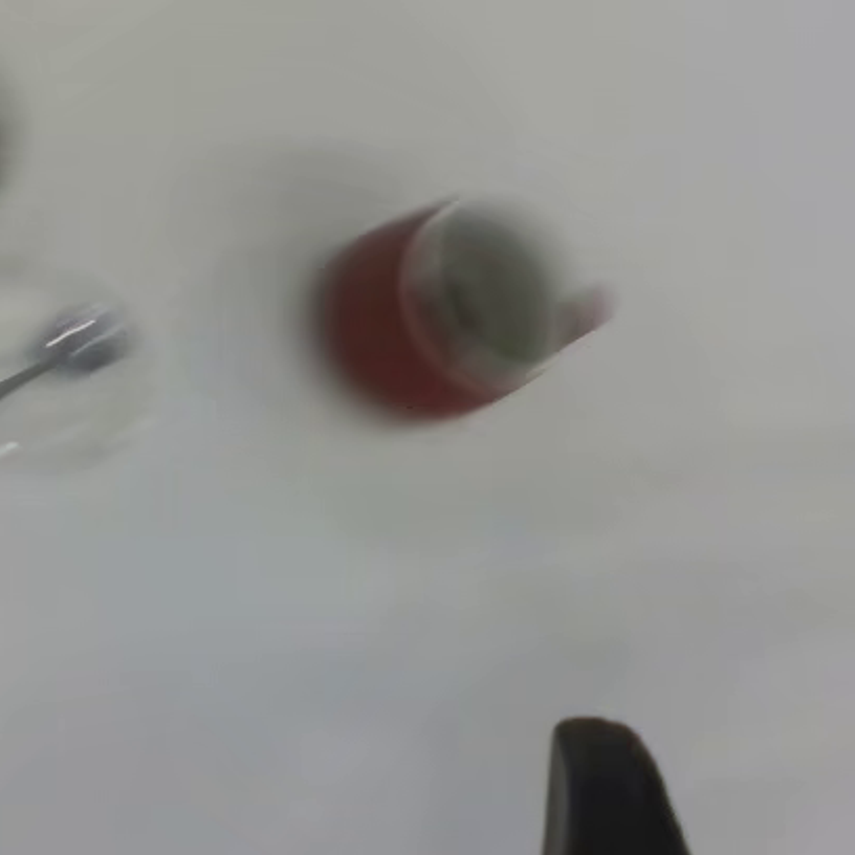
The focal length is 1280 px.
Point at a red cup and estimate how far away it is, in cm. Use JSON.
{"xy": [447, 302], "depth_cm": 50.4}
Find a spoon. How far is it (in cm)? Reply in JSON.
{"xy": [80, 344], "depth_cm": 52.3}
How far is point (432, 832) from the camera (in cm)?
57.7
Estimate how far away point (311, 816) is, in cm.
55.0
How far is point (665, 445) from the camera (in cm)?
67.1
